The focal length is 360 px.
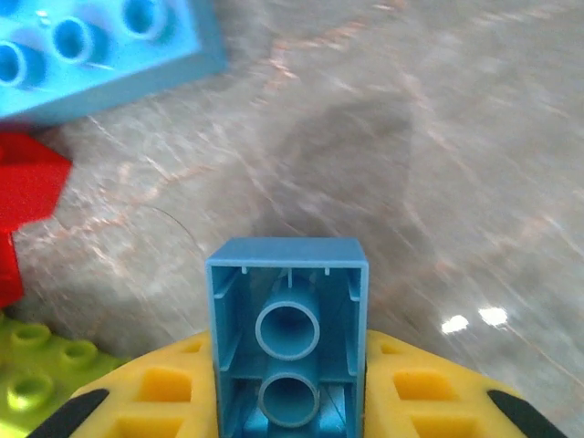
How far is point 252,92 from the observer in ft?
0.300

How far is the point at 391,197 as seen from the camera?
9.1 centimetres

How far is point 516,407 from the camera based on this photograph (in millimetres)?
58

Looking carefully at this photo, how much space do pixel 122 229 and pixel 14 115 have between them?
0.038m

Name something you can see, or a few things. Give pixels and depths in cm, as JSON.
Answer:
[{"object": "red brick", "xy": [23, 192], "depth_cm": 9.0}, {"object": "light blue plate", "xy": [92, 54], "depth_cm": 7.4}, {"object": "light blue brick", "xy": [288, 319], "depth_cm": 8.2}, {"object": "green brick", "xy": [36, 383], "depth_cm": 9.2}]

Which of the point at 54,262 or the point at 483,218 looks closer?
the point at 483,218

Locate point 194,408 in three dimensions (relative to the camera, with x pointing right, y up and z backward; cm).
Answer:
(-1.7, -3.1, -5.8)

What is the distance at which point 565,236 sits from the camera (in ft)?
0.285

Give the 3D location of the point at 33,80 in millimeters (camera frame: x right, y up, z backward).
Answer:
(-58, 30, -78)

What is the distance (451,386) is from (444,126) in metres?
0.058

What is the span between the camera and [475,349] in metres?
0.095

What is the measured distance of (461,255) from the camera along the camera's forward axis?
0.091 m

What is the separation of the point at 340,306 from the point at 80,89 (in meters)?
0.079

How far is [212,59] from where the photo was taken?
83 mm

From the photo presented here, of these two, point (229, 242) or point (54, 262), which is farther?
point (54, 262)

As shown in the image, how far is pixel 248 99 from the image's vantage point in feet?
0.301

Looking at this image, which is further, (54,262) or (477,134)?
(54,262)

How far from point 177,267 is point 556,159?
10.2cm
